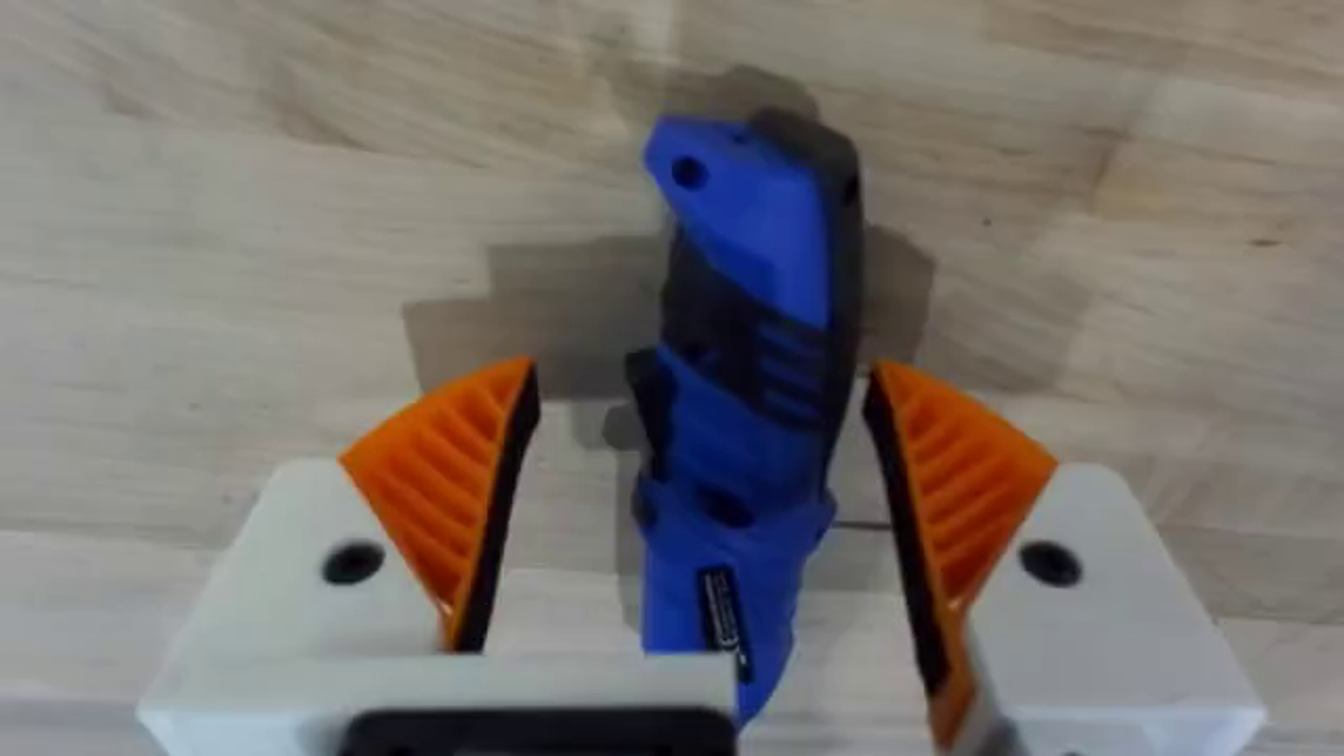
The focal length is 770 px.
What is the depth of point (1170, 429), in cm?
21.7
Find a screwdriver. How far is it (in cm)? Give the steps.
Location: (736, 400)
Edges: (640, 408), (839, 424)
Size in the image = √((839 - 640)² + (424 - 408)²) = 200 px
True size ≈ 5.1 cm
Distance = focal length × true size / size in the image = 770 × 5.1 / 200 = 19.6 cm
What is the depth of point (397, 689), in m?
0.10
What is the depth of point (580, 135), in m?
0.16
